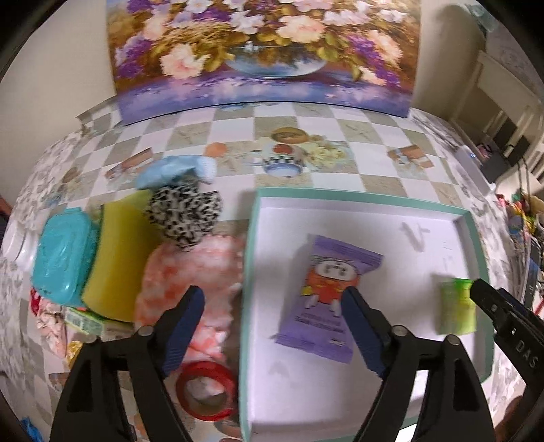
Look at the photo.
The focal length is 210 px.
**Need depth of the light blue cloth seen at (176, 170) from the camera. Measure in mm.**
154

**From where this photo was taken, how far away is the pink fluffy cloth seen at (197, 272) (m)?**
0.177

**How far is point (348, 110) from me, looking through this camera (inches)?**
12.2

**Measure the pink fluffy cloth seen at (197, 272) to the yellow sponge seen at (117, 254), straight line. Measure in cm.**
7.3

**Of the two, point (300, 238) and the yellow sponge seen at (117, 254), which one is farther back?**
point (300, 238)

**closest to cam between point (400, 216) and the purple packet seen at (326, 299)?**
purple packet seen at (326, 299)

